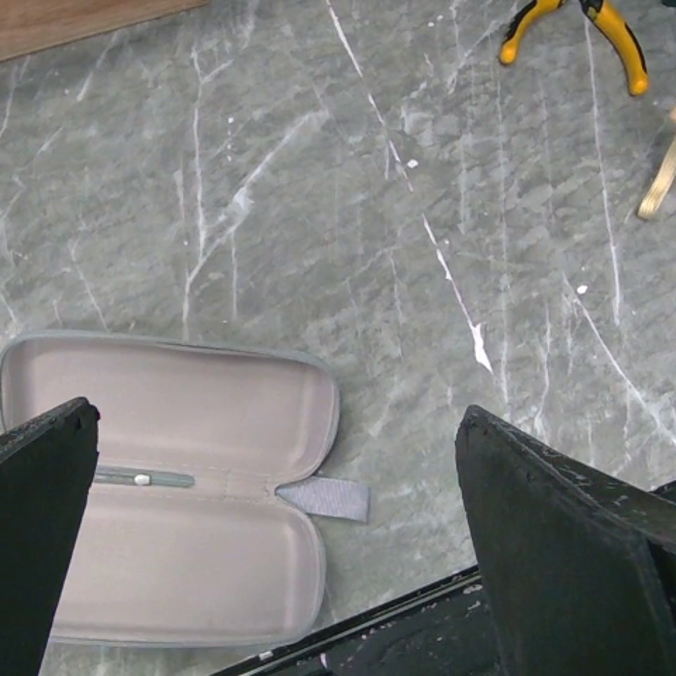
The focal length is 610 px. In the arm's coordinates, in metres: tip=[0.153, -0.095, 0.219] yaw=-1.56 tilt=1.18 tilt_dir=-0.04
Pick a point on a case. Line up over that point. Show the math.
Case: pixel (197, 556)
Where the gripper would land: (246, 476)
Gap right in the picture ≈ -0.025 m
Gap up in the picture ≈ -0.045 m
Picture right, in the arm's axes = (cos(yaw), sin(yaw)) = (cos(-1.56), sin(-1.56)) = (0.011, -1.000)
Picture up, in the arm's axes = (-sin(yaw), cos(yaw)) = (1.000, 0.011)
Move = gap right · picture right + gap up · picture up = -0.025 · (0.011, -1.000) + (-0.045) · (1.000, 0.011) = (-0.045, 0.025) m
Goal = tip + move = (0.153, -0.095) + (-0.045, 0.025) = (0.108, -0.070) m
Length of the move = √((-0.045)² + 0.025²) = 0.051 m
Lined up before moving (within 0.02 m)? 0.051 ≥ 0.02, so no
